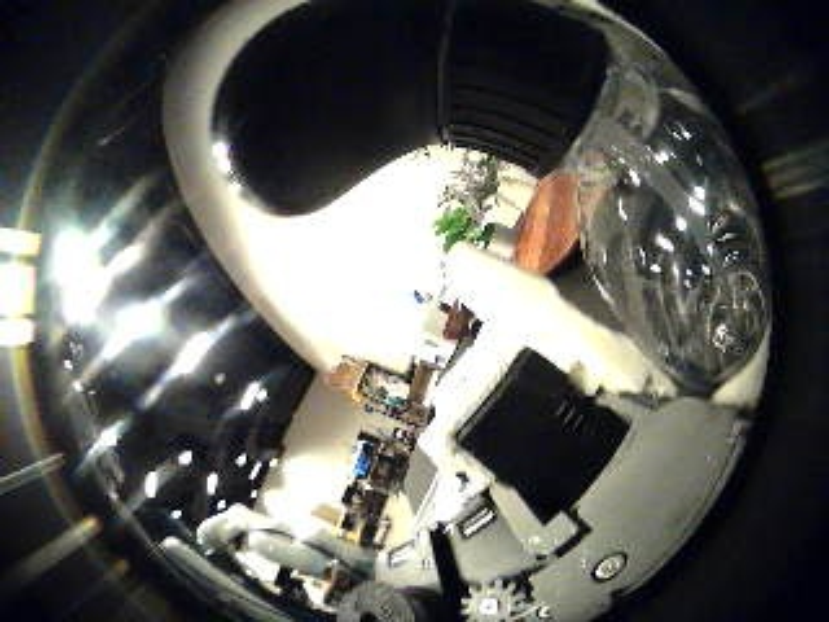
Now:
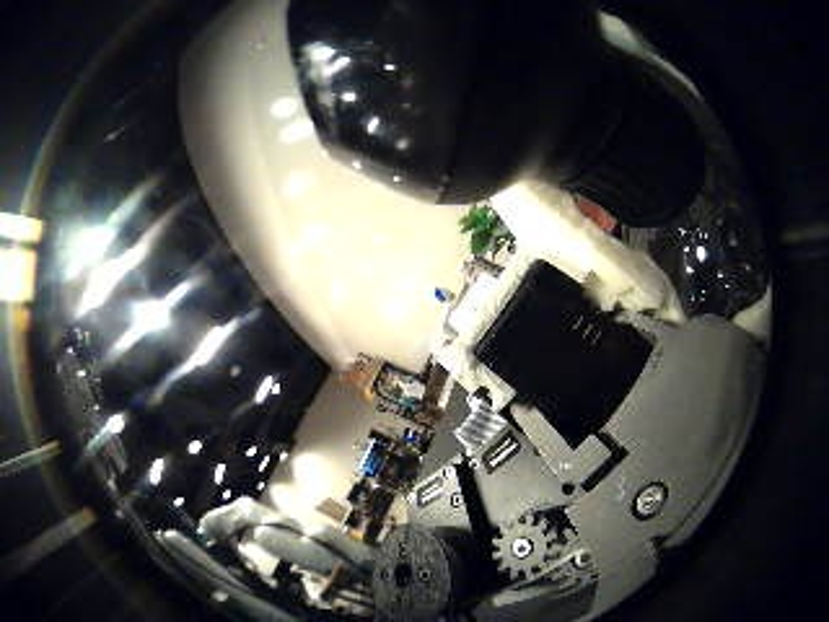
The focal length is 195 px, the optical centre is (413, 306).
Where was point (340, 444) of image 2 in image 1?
[330, 446]
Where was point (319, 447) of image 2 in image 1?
[310, 449]
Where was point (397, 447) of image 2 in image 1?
[387, 447]
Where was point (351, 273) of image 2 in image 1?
[331, 275]
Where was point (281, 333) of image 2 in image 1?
[263, 337]
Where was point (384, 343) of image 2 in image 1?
[367, 345]
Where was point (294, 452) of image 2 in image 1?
[284, 457]
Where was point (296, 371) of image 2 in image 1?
[281, 376]
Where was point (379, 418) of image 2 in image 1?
[367, 419]
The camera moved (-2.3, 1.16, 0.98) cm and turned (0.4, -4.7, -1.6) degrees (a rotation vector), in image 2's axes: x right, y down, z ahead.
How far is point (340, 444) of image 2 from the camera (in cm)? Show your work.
Match in image 1: (330, 446)
Lens distortion: too large to triangulate
Depth by eye: about 453.5 cm
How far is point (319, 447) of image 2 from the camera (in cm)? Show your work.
Match in image 1: (310, 449)
Lens distortion: too large to triangulate
Depth by eye: about 441.9 cm
